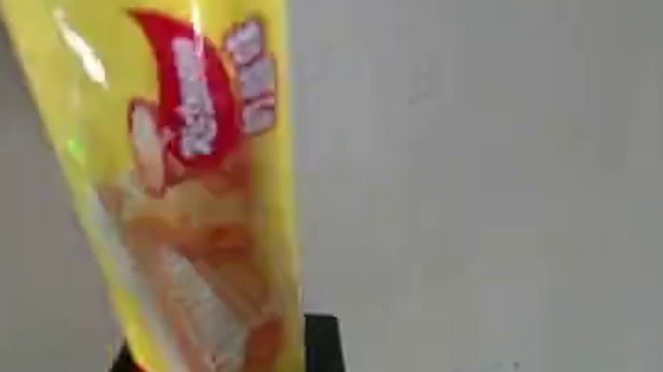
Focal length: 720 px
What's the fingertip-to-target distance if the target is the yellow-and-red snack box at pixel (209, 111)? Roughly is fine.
9 centimetres
